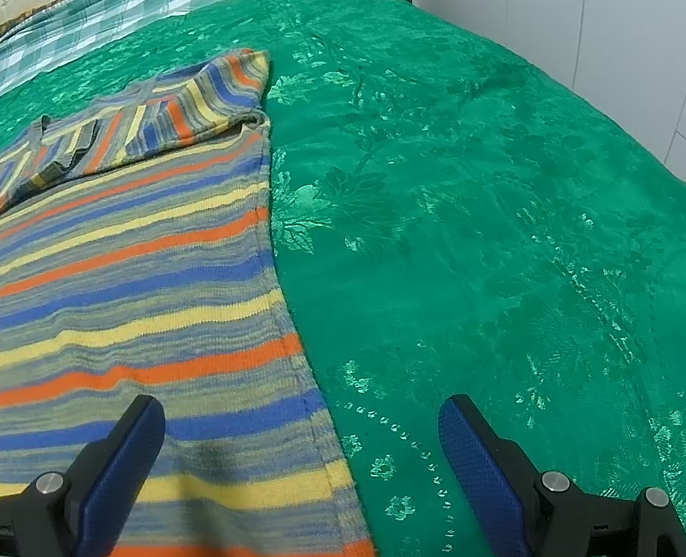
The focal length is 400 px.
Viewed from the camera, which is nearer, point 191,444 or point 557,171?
point 191,444

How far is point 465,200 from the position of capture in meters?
0.198

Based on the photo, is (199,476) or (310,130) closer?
(199,476)

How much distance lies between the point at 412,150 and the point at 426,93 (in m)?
0.080

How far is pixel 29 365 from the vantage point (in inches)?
5.91

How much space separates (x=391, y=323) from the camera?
15.5 cm

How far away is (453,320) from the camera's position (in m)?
0.151

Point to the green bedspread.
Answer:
[519, 237]

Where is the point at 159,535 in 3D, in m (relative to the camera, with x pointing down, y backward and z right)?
(0.086, -0.102, -0.059)

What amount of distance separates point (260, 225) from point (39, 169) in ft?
0.913

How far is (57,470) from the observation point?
4.55 inches

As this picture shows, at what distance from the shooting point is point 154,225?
0.214 m

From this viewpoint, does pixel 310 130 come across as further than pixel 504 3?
No

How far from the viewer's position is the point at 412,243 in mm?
183

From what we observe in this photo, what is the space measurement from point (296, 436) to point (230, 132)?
233 millimetres

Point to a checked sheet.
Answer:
(137, 10)

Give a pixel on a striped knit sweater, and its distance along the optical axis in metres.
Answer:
[87, 313], 0.171 metres

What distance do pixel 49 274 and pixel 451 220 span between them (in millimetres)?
233

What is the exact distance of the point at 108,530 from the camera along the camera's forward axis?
61 mm

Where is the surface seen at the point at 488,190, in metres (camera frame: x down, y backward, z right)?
(-0.047, -0.201, 0.079)
